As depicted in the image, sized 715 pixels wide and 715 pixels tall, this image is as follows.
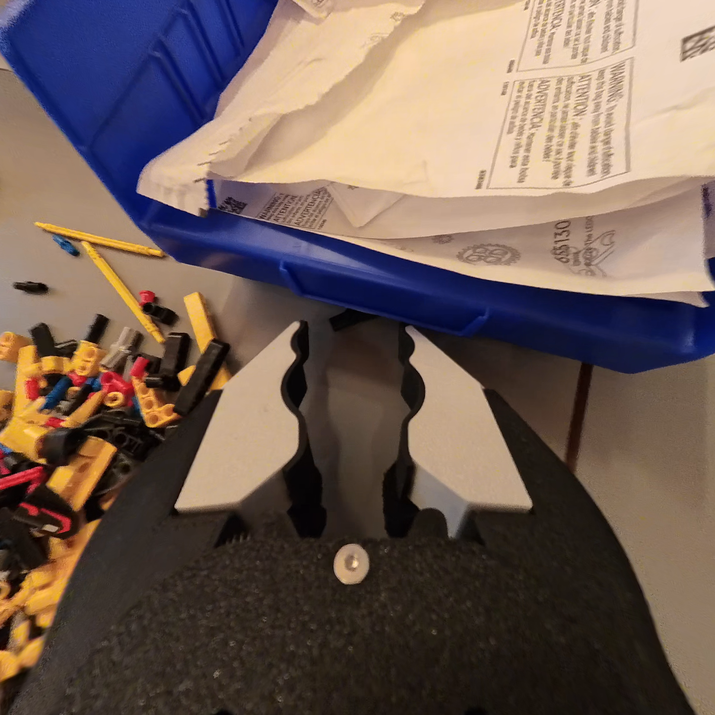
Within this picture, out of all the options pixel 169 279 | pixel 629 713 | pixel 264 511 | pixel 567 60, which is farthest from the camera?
pixel 169 279

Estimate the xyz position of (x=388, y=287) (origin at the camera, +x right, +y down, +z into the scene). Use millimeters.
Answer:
(11, -25, 109)

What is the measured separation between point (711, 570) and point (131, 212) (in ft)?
0.879

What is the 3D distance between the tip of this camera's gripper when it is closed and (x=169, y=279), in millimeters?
113

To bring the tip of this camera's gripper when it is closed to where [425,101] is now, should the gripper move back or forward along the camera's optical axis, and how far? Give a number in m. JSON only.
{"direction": "back", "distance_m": 0.038}

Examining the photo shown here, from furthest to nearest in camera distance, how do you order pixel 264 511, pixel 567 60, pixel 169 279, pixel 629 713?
pixel 169 279 > pixel 567 60 > pixel 264 511 > pixel 629 713

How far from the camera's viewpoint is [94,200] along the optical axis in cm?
19.1

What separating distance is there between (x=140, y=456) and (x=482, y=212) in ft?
0.560

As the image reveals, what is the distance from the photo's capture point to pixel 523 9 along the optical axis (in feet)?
0.404

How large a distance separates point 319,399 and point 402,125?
0.119 meters

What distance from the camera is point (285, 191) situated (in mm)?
117

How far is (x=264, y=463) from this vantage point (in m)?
0.071

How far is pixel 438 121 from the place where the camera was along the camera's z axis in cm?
10.8

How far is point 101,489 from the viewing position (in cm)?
13.1

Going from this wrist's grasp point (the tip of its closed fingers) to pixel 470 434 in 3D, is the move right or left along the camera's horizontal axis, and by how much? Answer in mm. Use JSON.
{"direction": "right", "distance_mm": 30}

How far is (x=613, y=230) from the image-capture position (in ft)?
0.294

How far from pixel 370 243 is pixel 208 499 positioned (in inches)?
3.58

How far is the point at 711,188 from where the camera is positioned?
7.8 centimetres

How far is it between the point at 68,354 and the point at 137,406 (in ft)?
0.168

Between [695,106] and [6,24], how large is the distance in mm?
175

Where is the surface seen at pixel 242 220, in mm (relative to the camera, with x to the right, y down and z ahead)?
(-45, -54, 119)

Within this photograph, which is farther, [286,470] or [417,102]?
[417,102]

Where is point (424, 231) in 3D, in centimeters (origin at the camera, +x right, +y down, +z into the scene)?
(2.3, -4.3, 10.3)

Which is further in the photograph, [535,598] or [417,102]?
[417,102]

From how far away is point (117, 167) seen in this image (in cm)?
10.7

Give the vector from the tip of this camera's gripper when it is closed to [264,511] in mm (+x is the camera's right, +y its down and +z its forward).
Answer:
(-19, 49, -87)

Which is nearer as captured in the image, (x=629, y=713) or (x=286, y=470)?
(x=629, y=713)
